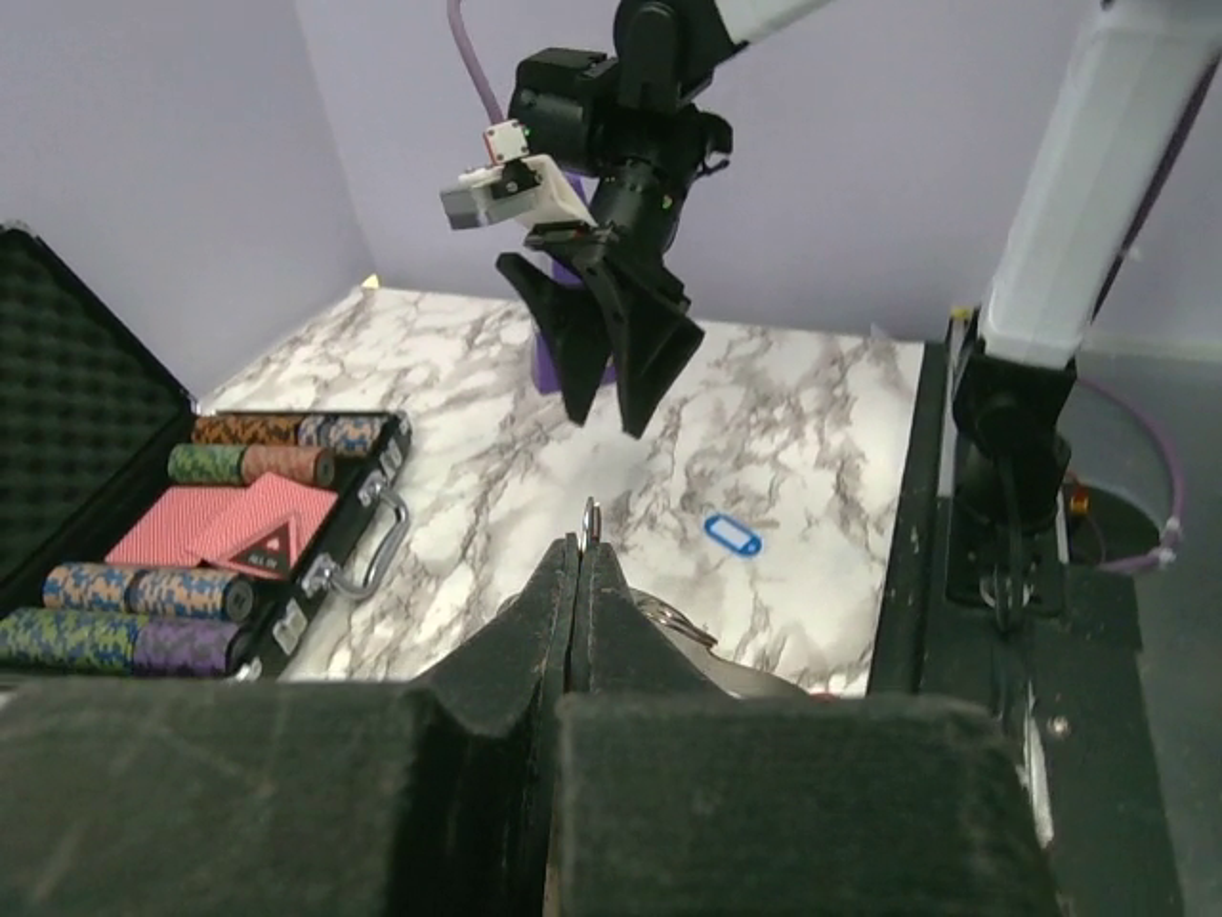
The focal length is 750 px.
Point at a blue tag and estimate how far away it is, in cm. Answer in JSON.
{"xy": [722, 530], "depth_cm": 56.9}
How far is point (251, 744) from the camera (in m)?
0.032
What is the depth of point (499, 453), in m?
0.676
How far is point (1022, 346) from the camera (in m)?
0.454
